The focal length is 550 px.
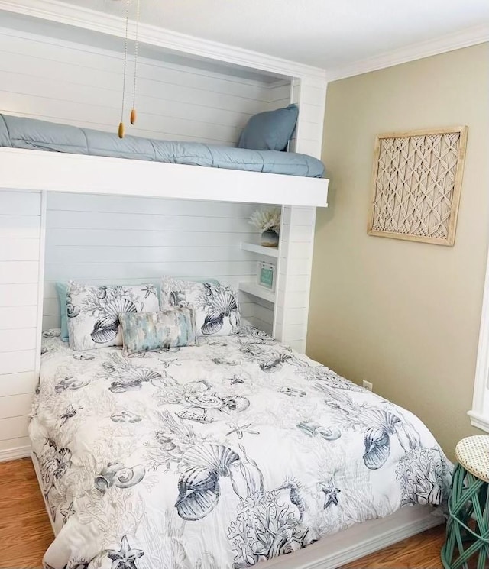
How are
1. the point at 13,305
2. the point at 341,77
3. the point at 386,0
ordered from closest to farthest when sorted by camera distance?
1. the point at 386,0
2. the point at 13,305
3. the point at 341,77

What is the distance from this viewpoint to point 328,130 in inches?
144

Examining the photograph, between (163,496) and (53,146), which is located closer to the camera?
(163,496)

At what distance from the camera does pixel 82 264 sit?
349 centimetres

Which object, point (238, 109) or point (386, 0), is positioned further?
point (238, 109)

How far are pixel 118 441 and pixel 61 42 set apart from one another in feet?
7.88

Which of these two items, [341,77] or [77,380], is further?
[341,77]

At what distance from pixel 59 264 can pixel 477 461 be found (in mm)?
2562

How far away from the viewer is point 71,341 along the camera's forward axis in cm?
317

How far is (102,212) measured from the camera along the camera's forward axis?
11.5 feet

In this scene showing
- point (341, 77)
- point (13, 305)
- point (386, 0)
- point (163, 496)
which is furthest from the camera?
point (341, 77)

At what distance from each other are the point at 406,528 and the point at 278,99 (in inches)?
113

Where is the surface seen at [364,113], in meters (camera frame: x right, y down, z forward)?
(0.74, -1.06, 3.37)

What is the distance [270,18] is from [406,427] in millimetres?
2057

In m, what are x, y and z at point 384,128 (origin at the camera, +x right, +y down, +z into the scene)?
(0.83, -0.92, 3.23)

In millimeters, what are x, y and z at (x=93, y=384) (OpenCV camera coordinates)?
(-736, 488, 2666)

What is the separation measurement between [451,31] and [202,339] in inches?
87.2

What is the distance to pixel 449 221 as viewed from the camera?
282cm

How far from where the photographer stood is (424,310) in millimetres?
2990

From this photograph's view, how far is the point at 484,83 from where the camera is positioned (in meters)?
2.66

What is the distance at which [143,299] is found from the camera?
11.2 ft

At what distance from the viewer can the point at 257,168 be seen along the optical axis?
322cm

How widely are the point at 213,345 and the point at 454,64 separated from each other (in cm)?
206
